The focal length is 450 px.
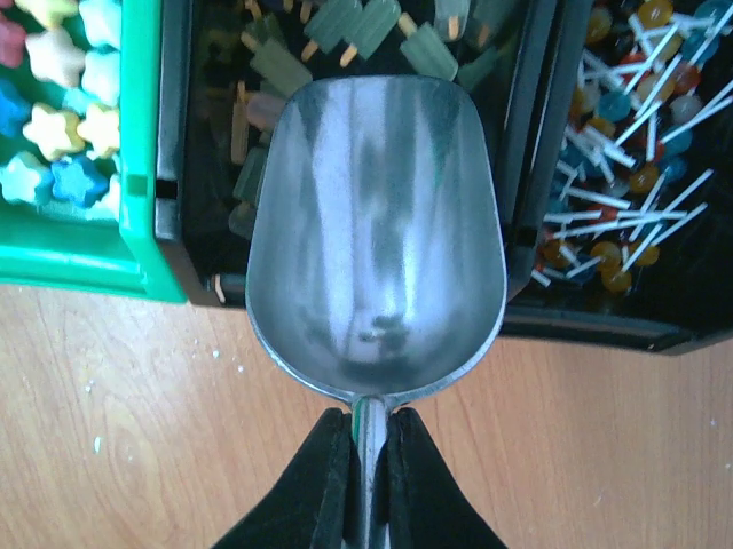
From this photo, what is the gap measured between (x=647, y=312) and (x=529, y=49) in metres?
0.148

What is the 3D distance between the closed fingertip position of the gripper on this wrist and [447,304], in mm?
32

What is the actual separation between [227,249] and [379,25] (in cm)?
12.4

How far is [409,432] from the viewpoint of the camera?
78 millimetres

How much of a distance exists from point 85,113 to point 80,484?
20.6cm

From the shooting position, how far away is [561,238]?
223mm

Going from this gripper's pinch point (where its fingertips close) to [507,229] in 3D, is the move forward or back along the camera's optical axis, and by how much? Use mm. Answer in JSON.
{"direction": "forward", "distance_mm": 64}

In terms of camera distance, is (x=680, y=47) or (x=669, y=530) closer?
(x=680, y=47)

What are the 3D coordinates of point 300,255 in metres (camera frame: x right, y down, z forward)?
(-0.016, -0.004, 0.105)

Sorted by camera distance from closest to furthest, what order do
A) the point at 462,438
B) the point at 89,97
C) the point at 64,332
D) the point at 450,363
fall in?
the point at 450,363 → the point at 89,97 → the point at 64,332 → the point at 462,438

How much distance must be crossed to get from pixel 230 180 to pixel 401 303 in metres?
0.136

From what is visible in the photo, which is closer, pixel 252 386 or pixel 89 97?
pixel 89 97

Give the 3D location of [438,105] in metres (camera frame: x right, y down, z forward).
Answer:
(0.019, -0.046, 0.123)

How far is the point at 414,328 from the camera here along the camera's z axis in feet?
0.331

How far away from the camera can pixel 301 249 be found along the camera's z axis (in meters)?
0.106

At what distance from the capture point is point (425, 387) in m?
0.088

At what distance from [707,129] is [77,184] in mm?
299

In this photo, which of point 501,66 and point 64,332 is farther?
point 64,332

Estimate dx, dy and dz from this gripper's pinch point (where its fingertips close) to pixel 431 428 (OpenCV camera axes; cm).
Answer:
(3.6, 5.7, 16.8)

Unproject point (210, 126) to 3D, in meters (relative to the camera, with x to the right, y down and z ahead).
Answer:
(-0.059, -0.055, 0.168)

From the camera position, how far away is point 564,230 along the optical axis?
223 mm

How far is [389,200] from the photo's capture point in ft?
0.367

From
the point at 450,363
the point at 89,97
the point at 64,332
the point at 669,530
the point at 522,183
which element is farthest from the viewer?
the point at 669,530

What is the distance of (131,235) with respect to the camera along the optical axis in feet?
0.489

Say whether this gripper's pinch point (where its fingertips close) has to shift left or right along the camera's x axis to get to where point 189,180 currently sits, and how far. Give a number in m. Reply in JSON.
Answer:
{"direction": "left", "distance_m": 0.062}

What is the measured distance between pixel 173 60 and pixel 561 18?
123 millimetres

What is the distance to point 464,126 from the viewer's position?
0.390ft
